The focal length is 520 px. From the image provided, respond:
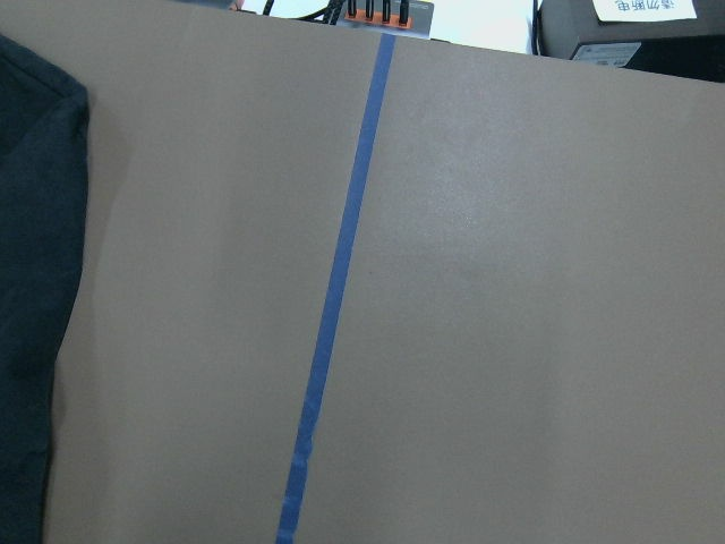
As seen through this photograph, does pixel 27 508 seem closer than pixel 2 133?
Yes

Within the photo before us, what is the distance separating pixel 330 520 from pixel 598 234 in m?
0.23

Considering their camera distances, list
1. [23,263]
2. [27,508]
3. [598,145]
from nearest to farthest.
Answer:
[27,508] < [23,263] < [598,145]

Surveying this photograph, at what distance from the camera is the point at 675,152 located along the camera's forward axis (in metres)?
0.34

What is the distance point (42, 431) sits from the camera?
0.952 feet

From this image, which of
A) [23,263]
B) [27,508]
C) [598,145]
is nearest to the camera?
[27,508]

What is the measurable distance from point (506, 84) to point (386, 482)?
26.6 centimetres

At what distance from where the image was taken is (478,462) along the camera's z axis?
0.29 m

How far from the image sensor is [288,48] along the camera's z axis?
14.28 inches

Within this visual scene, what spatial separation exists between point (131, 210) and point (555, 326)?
0.27 metres

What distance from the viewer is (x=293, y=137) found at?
0.34 m

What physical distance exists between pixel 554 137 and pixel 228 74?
8.80 inches

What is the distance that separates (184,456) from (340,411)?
0.296 feet

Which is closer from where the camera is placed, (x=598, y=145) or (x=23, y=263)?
(x=23, y=263)

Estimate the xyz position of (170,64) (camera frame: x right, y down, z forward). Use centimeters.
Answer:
(-13.3, -14.1, 35.9)

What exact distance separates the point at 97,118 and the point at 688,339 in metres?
0.40

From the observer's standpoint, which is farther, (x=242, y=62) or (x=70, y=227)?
(x=242, y=62)

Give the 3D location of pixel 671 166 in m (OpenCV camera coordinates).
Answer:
(0.201, -0.068, 0.342)

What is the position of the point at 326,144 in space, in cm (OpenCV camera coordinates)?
(-2.4, -8.3, 34.4)

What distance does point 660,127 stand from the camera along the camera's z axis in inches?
13.74

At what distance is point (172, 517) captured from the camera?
0.934 ft

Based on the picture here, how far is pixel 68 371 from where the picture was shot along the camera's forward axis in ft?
1.00

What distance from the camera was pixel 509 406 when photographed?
0.30 metres
